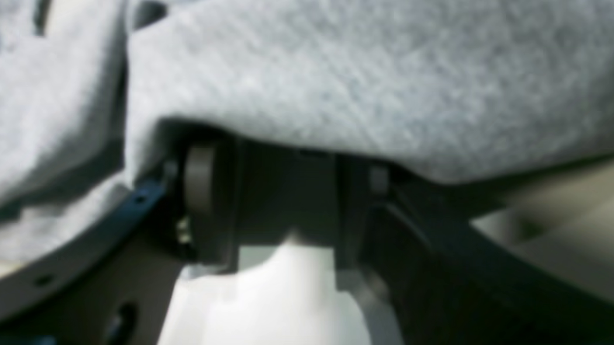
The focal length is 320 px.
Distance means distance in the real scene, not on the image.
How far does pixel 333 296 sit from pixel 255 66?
8.6cm

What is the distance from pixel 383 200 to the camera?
3.23 inches

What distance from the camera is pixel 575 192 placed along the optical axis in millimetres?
108

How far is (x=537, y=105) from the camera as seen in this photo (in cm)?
7.8

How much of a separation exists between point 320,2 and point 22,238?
0.167 meters

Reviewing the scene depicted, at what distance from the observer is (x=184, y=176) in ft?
0.283

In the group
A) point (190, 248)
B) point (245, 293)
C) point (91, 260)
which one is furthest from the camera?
point (245, 293)

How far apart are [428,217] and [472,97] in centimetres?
3.0

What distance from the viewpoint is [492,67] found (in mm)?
75

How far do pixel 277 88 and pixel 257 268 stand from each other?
0.079 metres

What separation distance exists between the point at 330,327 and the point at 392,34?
0.321 ft

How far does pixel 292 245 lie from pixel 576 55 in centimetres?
10.0

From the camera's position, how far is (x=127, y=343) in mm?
68

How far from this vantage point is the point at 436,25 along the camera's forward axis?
0.072m

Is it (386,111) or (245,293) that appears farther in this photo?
(245,293)

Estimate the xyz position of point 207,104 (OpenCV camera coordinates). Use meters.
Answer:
(-0.025, -0.017, 0.079)

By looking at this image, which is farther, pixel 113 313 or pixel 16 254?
pixel 16 254

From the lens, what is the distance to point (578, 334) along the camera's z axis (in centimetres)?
4.6

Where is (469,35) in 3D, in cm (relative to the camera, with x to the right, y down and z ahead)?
(3.6, -3.0, 7.3)

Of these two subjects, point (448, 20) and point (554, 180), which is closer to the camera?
point (448, 20)

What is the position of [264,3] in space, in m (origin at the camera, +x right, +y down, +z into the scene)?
(-0.010, -0.039, 0.073)

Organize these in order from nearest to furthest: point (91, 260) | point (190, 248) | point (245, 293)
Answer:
point (91, 260) < point (190, 248) < point (245, 293)

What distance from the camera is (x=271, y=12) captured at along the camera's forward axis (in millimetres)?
73
